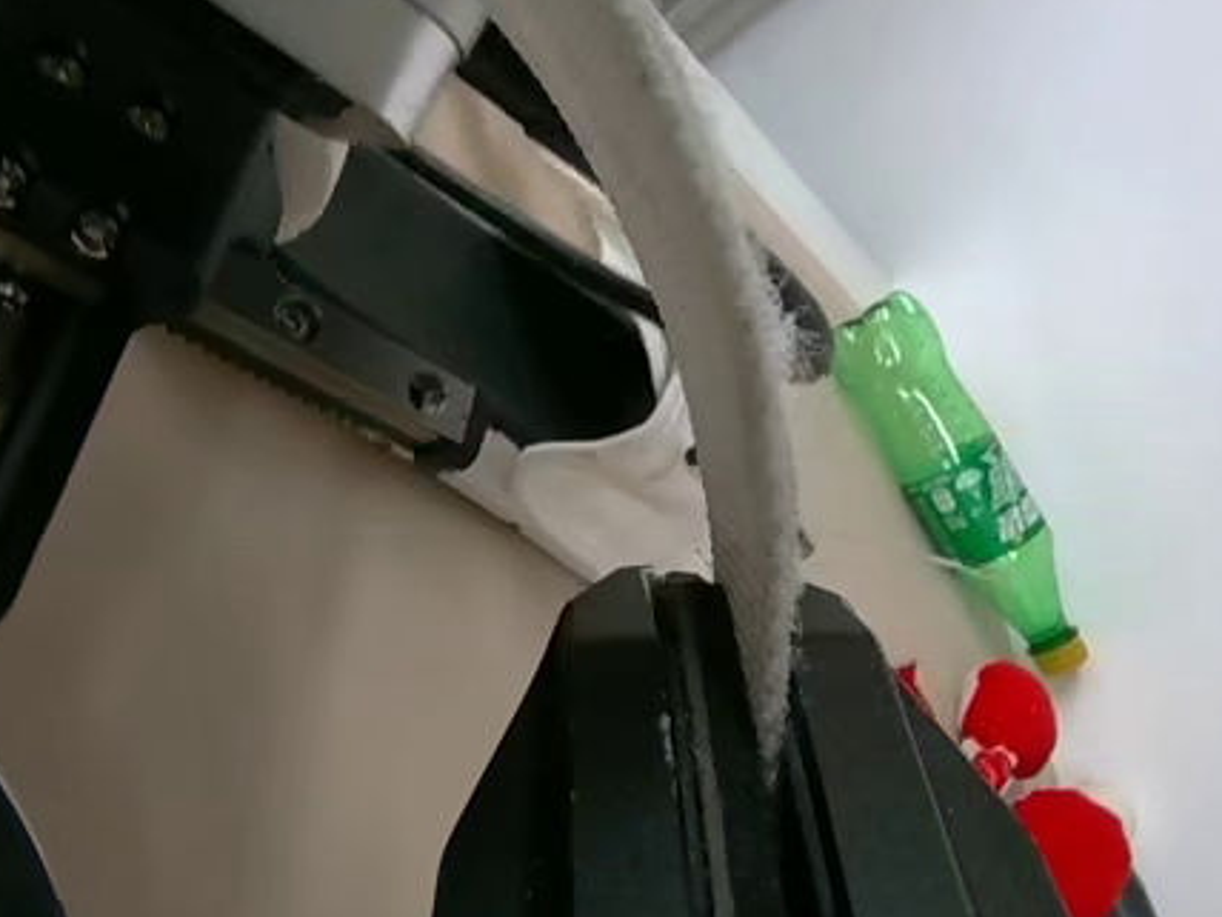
(1) Shove the fuzzy white strap near x=569, y=29 toward the small label near x=975, y=509: does it go right or left in this picture?
Solution: right
(2) To carry the small label near x=975, y=509 over to the fuzzy white strap near x=569, y=29, should the arm head toward the right side of the frame?
Solution: no
